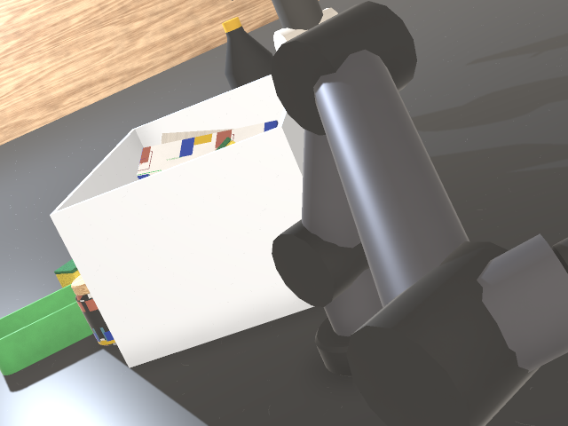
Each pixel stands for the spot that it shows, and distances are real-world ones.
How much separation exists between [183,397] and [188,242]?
18.2cm

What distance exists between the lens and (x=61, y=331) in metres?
1.264

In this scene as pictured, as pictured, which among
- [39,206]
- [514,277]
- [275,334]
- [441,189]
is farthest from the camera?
[39,206]

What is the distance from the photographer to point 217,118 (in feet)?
4.572

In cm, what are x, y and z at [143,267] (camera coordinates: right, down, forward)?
(-17.0, 6.6, 105.8)

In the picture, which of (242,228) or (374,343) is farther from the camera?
(242,228)

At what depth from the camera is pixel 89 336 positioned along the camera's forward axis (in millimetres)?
1272

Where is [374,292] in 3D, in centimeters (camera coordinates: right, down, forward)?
(8.8, 7.8, 85.9)

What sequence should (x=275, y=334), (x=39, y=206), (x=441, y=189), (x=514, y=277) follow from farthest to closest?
(x=39, y=206), (x=275, y=334), (x=441, y=189), (x=514, y=277)

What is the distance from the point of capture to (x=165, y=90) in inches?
142.27

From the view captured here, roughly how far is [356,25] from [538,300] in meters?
0.325

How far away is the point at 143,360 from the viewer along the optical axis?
43.41 inches

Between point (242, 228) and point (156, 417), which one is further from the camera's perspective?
point (242, 228)

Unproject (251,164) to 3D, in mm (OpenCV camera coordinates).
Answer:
(-37, -55, 1001)

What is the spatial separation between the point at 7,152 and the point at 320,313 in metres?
3.111

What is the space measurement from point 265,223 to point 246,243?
3.5 centimetres

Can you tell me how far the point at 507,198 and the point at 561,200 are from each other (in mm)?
86

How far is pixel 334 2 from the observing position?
164.82 inches

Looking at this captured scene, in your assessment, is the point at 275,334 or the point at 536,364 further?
the point at 275,334

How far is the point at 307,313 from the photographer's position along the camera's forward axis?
1045 millimetres

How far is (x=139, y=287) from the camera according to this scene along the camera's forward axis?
3.502 ft

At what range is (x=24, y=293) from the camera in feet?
5.335

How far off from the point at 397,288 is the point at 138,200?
581 mm
